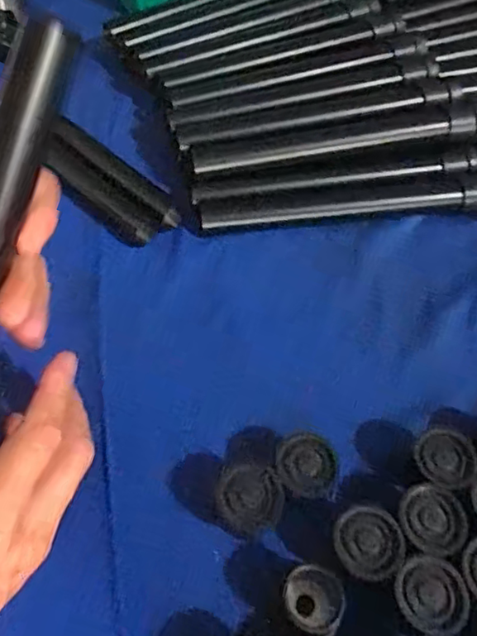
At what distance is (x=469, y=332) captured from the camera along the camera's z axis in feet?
1.360

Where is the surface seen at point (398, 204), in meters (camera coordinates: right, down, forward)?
(0.128, -0.092, 0.457)

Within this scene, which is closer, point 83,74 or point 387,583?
point 387,583

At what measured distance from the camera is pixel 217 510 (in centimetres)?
33.5

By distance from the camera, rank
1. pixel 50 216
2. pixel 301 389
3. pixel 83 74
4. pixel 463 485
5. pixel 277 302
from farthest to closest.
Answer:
pixel 83 74 > pixel 277 302 > pixel 301 389 > pixel 463 485 > pixel 50 216

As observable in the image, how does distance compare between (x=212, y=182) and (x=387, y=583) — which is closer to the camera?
(x=387, y=583)

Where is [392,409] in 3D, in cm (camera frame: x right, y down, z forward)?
(10.0, 5.9, 37.9)

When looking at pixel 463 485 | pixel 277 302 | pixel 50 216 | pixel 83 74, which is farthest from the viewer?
pixel 83 74

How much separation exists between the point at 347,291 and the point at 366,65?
224mm

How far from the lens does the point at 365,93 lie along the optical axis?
485 mm

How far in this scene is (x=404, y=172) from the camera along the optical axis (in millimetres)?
472

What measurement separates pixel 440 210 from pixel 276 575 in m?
0.305

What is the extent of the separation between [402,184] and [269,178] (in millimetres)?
109

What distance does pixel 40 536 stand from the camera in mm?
277

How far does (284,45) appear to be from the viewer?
1.715 ft

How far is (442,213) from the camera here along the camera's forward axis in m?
0.466

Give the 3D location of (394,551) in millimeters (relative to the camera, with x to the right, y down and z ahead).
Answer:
(79, 117, 300)

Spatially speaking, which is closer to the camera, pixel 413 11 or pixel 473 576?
pixel 473 576

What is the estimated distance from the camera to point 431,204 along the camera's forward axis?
46.1cm

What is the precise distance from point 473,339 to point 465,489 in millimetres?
127

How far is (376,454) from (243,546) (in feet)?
0.322

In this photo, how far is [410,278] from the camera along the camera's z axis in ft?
1.440

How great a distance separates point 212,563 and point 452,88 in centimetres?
41.9
